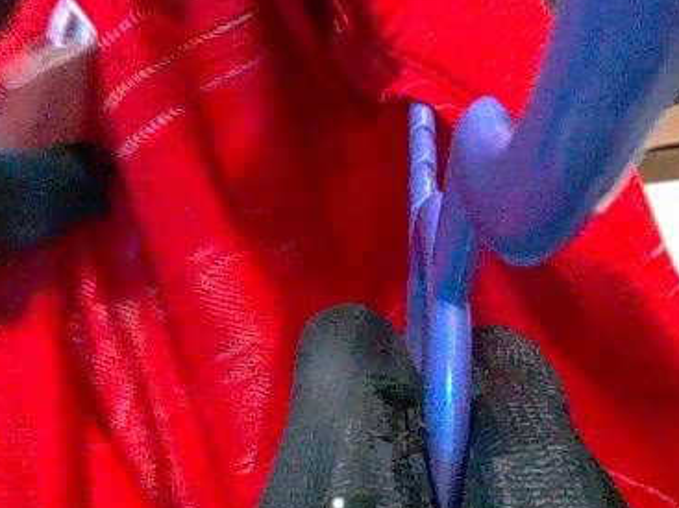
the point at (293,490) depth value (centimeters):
6.1
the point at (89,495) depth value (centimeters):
15.1
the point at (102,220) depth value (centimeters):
15.4
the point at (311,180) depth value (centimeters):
13.8
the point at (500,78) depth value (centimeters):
12.6
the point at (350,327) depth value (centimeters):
8.4
